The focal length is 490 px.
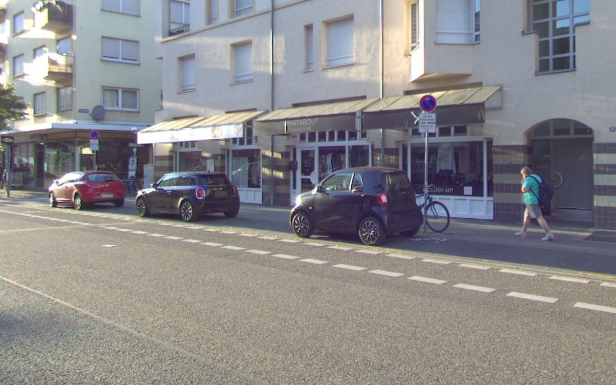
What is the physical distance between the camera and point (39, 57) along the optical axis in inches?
1365

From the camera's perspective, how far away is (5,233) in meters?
11.9

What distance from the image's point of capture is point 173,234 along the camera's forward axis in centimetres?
1181

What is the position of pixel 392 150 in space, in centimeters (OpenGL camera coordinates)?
(263, 127, -1496)

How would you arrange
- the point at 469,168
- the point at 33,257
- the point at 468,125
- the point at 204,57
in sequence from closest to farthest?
the point at 33,257 < the point at 468,125 < the point at 469,168 < the point at 204,57

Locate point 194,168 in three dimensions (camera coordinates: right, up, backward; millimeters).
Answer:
(-5273, 1124, -23399)

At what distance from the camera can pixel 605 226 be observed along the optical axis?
1093 centimetres

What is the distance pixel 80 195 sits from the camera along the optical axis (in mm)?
18970

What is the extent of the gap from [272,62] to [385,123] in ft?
21.9

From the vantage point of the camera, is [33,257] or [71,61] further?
[71,61]

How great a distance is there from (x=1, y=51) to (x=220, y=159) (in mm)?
27826

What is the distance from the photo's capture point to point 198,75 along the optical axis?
21868 mm

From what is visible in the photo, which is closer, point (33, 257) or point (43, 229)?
point (33, 257)

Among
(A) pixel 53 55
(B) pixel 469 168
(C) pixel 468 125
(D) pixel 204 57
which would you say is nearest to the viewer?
(C) pixel 468 125

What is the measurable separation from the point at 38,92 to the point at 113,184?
19.4 meters

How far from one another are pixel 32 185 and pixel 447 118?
1295 inches

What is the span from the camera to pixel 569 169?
1271 cm

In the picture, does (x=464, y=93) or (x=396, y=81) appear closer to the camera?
(x=464, y=93)

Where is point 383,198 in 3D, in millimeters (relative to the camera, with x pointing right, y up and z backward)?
(1521, -119, -9744)

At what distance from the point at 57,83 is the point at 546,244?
31877mm

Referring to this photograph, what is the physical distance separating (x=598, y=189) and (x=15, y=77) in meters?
39.5

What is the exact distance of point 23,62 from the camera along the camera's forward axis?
1436 inches

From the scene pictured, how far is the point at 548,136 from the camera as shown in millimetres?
13082
